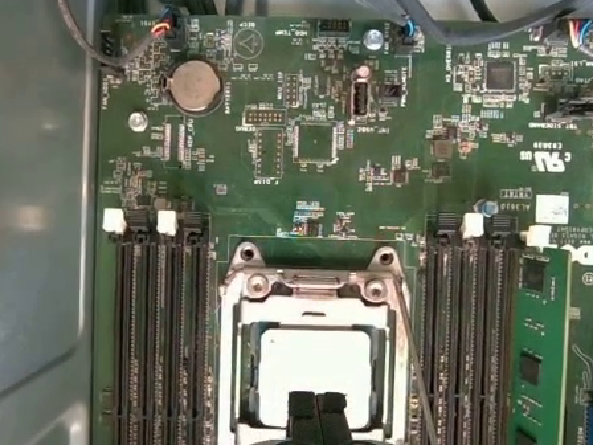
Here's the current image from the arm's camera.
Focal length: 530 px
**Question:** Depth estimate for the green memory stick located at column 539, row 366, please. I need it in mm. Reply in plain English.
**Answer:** The depth is 190 mm.

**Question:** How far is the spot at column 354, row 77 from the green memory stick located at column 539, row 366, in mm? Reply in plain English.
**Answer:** Approximately 128 mm.

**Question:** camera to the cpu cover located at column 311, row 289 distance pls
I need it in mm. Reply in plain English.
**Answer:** Roughly 208 mm from the viewpoint.

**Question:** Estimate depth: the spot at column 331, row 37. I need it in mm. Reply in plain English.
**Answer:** Roughly 212 mm from the viewpoint.

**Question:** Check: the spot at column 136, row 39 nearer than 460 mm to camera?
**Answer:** yes

